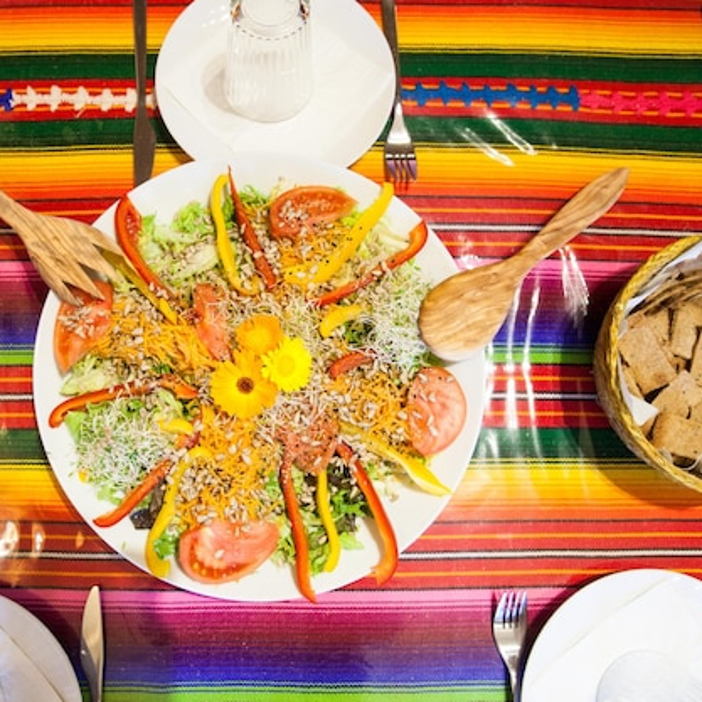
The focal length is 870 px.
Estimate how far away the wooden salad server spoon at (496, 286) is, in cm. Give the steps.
Edge pixels: (434, 354), (622, 168)
True size parallel to the image plane ≈ 20.4 cm
Size in pixels = √((622 − 434)² + (354 − 168)²) = 264 px
Depth = focal length × true size / size in pixels = 870 × 20.4 / 264 = 67.2 cm
